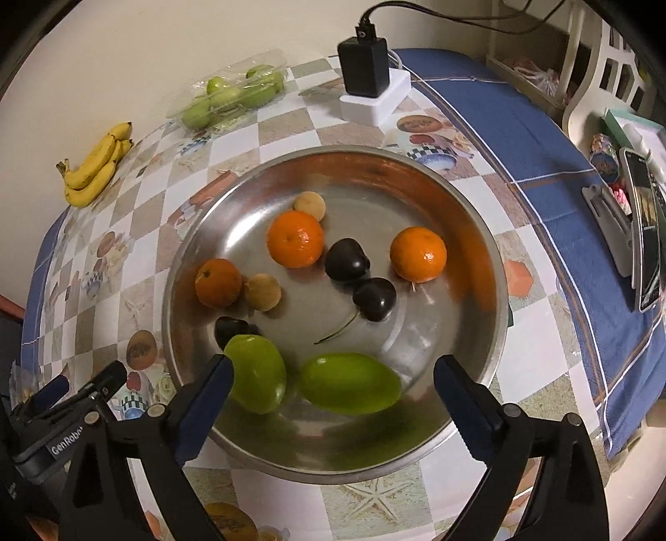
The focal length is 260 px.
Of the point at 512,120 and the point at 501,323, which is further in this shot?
the point at 512,120

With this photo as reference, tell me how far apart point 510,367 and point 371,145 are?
22.6cm

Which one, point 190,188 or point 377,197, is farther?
point 190,188

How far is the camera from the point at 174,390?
168 millimetres

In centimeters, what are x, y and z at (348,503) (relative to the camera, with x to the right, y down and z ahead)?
(1.1, 13.9, 11.9)

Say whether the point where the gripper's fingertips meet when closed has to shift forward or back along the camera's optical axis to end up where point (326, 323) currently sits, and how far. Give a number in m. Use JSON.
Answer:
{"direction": "forward", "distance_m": 0.038}

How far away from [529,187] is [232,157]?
317 millimetres

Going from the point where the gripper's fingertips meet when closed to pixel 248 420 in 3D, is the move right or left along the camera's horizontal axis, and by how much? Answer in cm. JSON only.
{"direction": "left", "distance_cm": 5.5}

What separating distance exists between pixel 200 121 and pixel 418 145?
29.9cm

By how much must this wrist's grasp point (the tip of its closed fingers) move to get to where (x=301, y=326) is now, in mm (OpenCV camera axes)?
(-21, -10, 40)

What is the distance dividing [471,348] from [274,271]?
145mm

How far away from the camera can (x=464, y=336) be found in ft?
0.463

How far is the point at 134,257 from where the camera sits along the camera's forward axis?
0.228m

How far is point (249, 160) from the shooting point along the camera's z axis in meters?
0.241

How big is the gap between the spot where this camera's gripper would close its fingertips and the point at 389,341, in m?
0.045

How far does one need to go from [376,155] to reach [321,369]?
155mm

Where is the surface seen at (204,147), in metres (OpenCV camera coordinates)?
(-0.168, -0.184, 0.271)

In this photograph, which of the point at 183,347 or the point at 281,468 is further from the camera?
the point at 183,347

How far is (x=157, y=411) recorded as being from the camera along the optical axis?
0.205ft

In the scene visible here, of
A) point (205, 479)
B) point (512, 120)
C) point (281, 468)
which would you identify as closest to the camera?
point (281, 468)

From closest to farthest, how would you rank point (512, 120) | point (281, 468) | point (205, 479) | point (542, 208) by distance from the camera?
point (281, 468) < point (205, 479) < point (542, 208) < point (512, 120)

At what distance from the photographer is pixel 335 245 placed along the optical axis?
0.535 ft

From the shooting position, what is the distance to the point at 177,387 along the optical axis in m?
0.135

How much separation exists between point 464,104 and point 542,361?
302 millimetres

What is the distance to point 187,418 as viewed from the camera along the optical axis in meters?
0.065

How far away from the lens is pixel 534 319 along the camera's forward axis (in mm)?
140

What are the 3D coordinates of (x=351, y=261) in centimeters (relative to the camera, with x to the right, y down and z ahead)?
(1.2, -1.5, 15.7)
